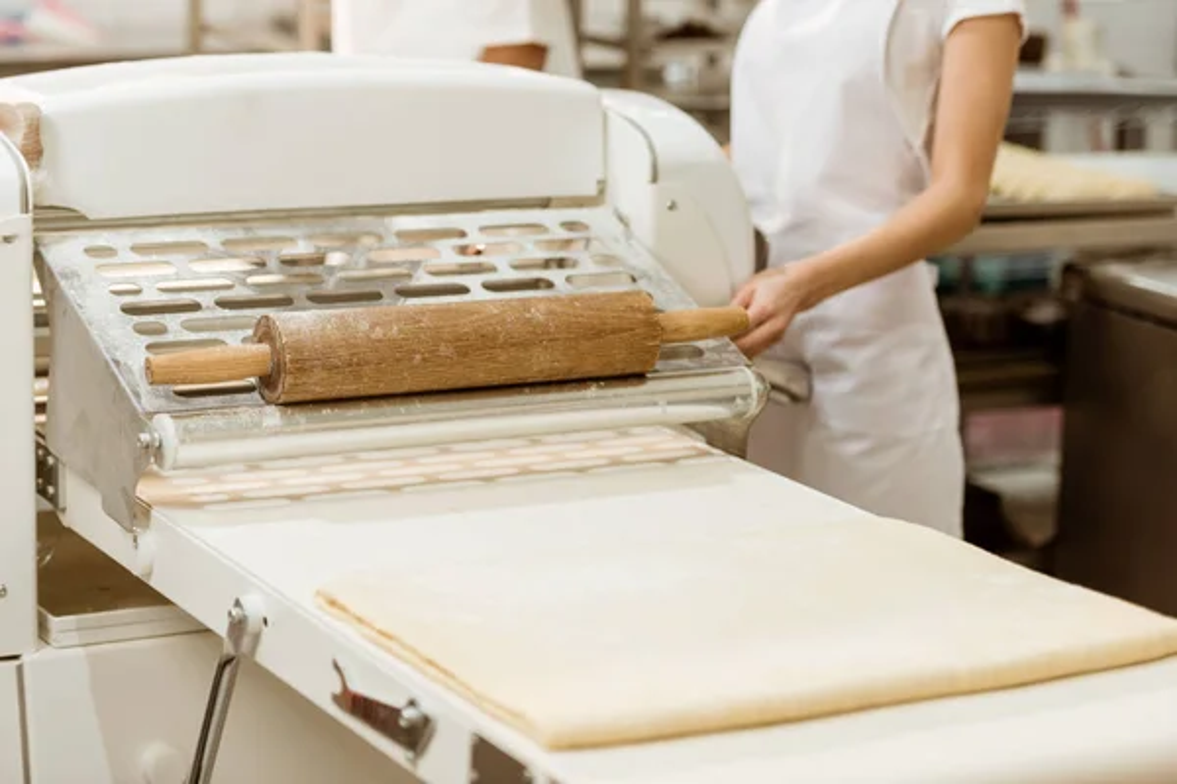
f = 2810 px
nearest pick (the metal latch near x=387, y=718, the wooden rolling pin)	The metal latch
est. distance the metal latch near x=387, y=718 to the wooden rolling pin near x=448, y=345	1.9 feet
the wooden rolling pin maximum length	2.0 feet
